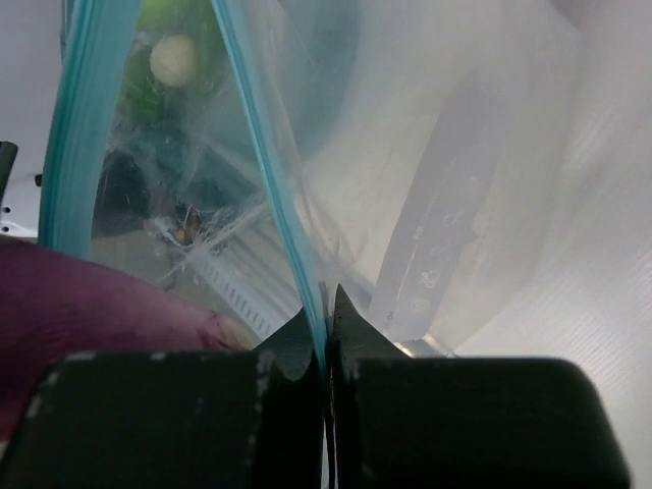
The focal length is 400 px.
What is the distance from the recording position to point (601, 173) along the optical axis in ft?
0.848

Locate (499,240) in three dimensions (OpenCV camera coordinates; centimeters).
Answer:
(14.2, -0.1, 31.3)

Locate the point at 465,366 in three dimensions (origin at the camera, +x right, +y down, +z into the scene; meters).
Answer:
(0.012, 0.010, 0.032)

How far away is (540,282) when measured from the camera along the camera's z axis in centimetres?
29.5

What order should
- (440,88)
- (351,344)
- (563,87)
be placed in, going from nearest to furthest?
(351,344) → (563,87) → (440,88)

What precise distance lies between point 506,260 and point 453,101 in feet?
0.442

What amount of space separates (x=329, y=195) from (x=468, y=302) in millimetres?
160

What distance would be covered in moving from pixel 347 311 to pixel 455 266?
251 mm

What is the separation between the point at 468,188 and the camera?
0.320 metres

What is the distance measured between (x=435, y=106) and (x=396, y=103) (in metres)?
0.035

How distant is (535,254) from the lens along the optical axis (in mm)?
293

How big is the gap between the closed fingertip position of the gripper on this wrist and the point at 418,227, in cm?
21.7

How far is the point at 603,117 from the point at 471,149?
9.0 centimetres

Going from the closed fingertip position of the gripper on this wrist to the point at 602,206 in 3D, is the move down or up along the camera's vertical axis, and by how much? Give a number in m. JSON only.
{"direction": "up", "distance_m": 0.041}

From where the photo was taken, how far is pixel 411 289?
0.358m

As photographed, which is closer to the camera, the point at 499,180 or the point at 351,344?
the point at 351,344

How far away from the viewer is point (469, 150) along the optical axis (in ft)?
1.031

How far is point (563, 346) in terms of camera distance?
0.961 ft

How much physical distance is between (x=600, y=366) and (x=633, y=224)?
0.351 ft

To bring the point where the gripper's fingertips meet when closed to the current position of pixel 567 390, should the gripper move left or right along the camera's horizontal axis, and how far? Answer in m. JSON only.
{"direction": "right", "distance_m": 0.021}

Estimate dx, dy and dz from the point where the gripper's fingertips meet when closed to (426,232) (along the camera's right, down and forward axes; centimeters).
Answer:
(9.1, -2.5, 19.5)

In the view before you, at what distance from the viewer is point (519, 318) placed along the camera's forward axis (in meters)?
0.310

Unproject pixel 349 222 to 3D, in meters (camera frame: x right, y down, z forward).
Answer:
(0.025, -0.019, 0.375)

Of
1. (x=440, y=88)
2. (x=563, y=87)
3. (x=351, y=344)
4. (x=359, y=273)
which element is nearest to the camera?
(x=351, y=344)

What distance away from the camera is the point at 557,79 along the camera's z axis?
10.35 inches

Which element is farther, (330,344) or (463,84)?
(463,84)

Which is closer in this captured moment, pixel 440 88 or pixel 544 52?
pixel 544 52
